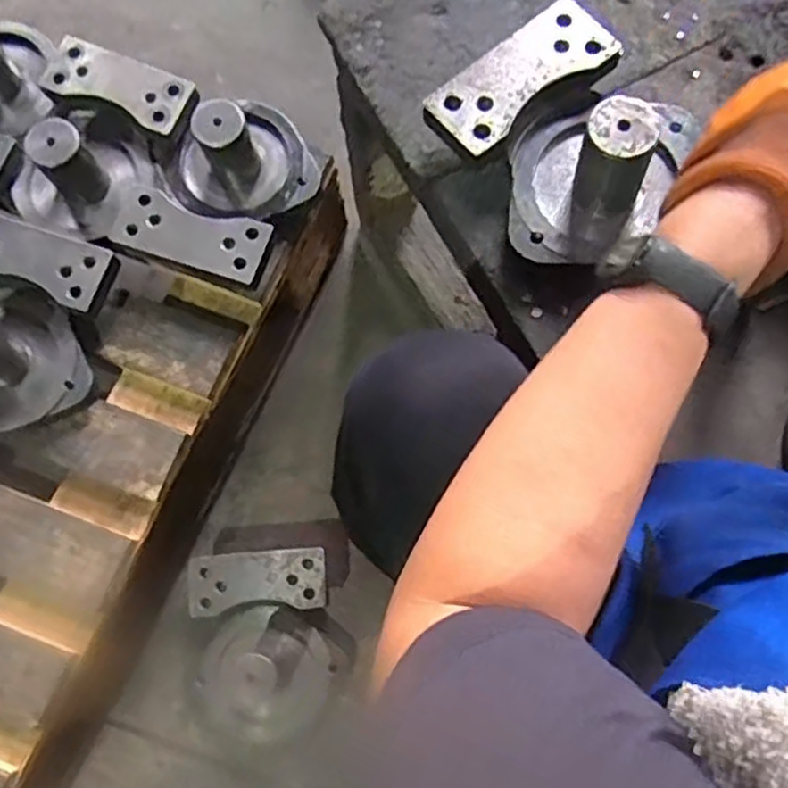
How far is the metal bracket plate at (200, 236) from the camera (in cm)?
68.1
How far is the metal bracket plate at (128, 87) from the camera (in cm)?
71.2
